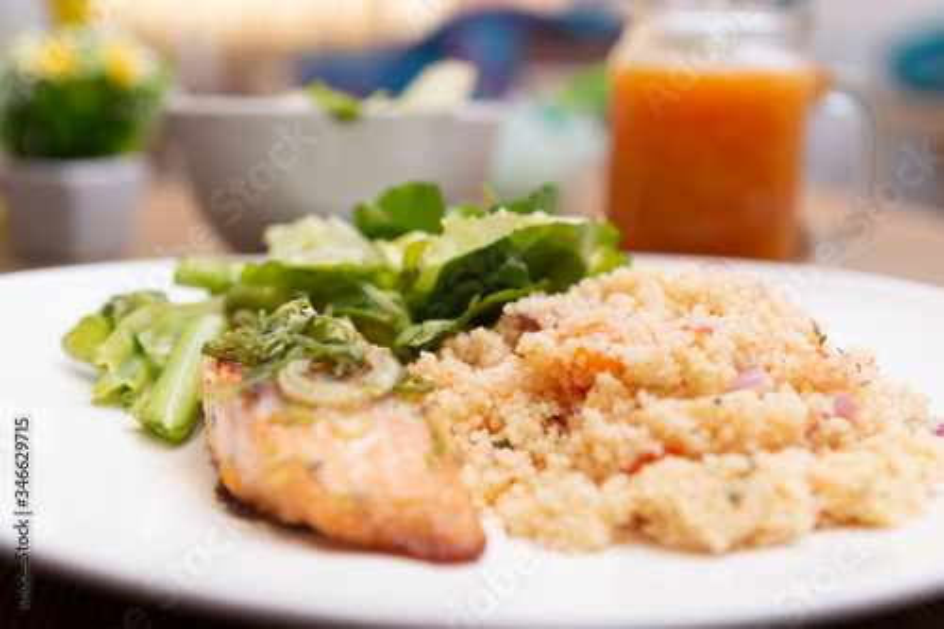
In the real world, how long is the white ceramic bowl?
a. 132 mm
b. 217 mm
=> a. 132 mm
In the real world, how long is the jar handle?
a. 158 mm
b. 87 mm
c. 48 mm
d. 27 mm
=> b. 87 mm
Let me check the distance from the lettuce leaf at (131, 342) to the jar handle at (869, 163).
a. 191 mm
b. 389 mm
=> b. 389 mm
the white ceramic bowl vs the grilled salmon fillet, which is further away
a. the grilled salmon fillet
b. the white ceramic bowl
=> b. the white ceramic bowl
